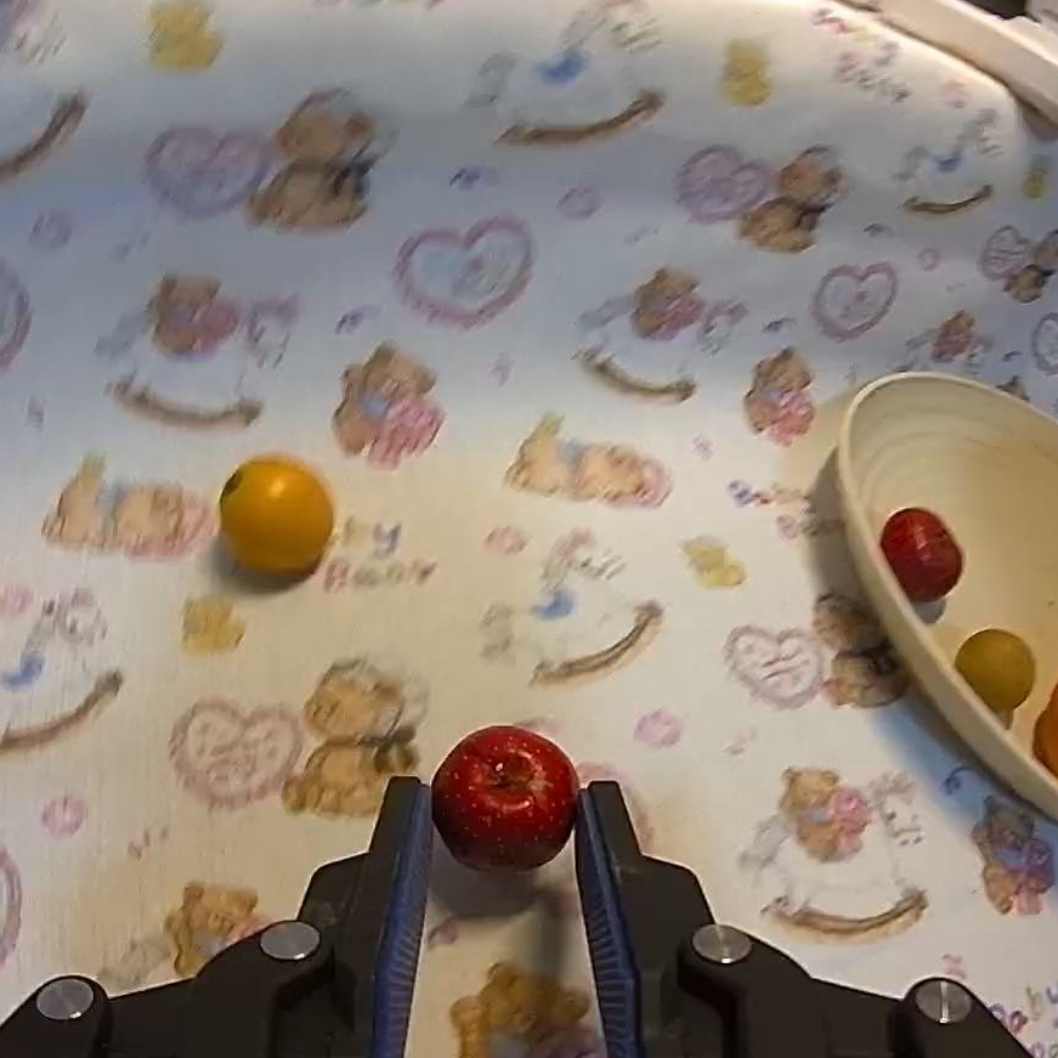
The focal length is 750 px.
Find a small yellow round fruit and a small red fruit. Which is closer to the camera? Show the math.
Small yellow round fruit: pixel (278, 518), depth: about 16.6 cm
Small red fruit: pixel (508, 786), depth: about 12.2 cm
Depths: 12.2 < 16.6
Closer: small red fruit
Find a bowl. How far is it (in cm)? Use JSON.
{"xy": [1041, 513], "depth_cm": 22.8}
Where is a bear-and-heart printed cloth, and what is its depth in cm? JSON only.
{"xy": [555, 243], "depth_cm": 17.9}
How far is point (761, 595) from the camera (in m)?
0.20
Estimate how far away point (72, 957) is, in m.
0.12
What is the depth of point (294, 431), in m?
0.20
